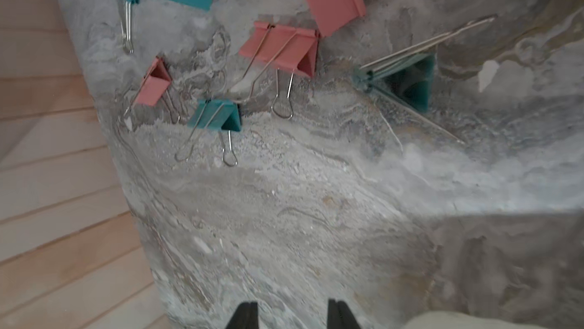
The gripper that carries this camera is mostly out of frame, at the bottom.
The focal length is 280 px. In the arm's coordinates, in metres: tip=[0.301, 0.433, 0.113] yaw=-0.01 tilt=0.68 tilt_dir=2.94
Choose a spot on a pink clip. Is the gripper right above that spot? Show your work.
Pink clip: pixel (282, 47)
Going straight down, the gripper lands at: (399, 202)
Gap right in the picture ≈ -0.076 m
Gap up in the picture ≈ 0.079 m
Picture right, in the arm's axes = (cos(yaw), sin(yaw)) = (cos(-0.01), sin(-0.01)) = (1.000, -0.010)
Picture up, in the arm's axes = (-sin(yaw), cos(yaw)) = (0.010, 1.000)
Move = gap right × picture right + gap up × picture up = -0.076 × (1.000, -0.010) + 0.079 × (0.010, 1.000) = (-0.075, 0.080) m
Goal = tip + move = (0.301, 0.433) + (-0.075, 0.080) = (0.226, 0.513) m
Length of the move = √((-0.075)² + 0.080²) = 0.110 m
Lined up (within 0.02 m)? 0.110 ≥ 0.02, so no
